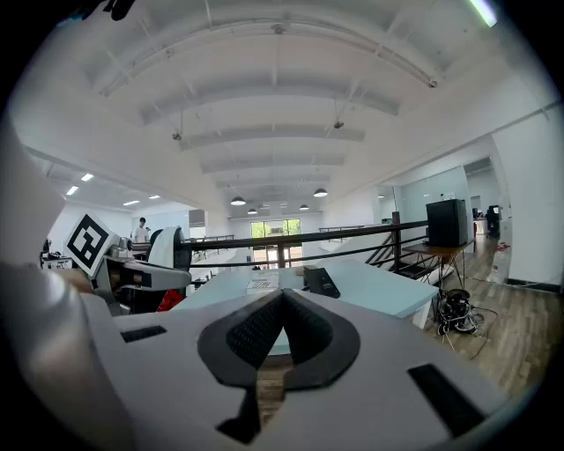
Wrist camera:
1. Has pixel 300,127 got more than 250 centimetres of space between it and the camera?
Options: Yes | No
Yes
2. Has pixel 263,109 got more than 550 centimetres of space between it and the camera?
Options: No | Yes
No
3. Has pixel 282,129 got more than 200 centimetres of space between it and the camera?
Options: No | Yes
Yes
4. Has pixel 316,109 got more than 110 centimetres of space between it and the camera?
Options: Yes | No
Yes
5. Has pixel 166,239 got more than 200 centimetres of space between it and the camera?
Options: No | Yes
No
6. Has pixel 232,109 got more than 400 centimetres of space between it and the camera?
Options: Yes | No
No
